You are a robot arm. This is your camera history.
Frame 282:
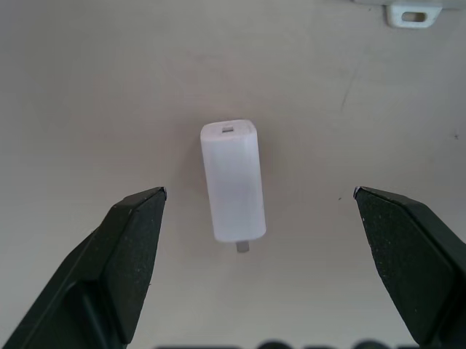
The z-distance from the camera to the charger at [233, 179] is 0.119 meters.
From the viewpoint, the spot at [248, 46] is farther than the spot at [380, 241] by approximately 0.046 meters.
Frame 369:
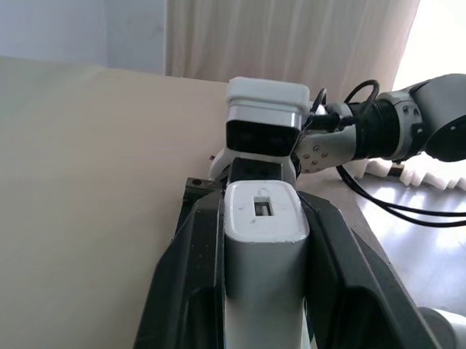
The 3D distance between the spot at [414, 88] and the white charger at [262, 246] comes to 0.291 meters.
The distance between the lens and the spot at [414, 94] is 0.289 meters.
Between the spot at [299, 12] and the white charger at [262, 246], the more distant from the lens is the spot at [299, 12].
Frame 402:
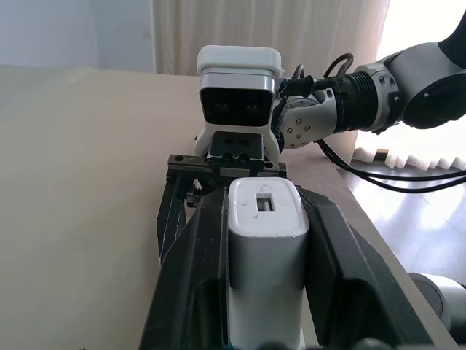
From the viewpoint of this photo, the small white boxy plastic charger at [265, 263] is 0.075 meters away.
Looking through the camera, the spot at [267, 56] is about 0.157 meters away.
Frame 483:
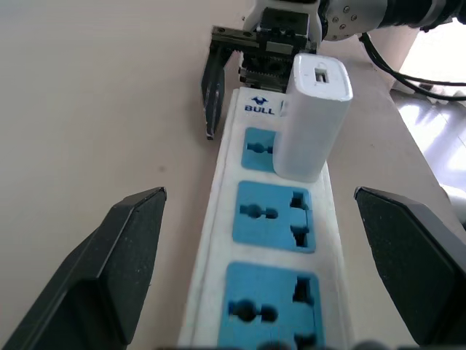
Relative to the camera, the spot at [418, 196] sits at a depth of 0.195 meters.
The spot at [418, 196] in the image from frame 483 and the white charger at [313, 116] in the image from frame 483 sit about 0.128 meters from each other.
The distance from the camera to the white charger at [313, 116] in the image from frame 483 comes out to 0.117 meters.
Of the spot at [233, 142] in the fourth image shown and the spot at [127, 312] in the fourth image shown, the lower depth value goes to the spot at [127, 312] in the fourth image shown.
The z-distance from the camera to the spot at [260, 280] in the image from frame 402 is 0.078 meters.
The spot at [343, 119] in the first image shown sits 0.146 meters from the camera.
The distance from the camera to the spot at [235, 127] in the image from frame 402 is 0.194 meters.
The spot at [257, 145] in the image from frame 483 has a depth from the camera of 0.160 meters.
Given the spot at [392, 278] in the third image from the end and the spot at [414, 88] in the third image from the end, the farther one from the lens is the spot at [414, 88] in the third image from the end.
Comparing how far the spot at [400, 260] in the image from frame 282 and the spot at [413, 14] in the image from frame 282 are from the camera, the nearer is the spot at [400, 260] in the image from frame 282.
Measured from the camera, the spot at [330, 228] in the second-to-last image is 0.071 meters away.
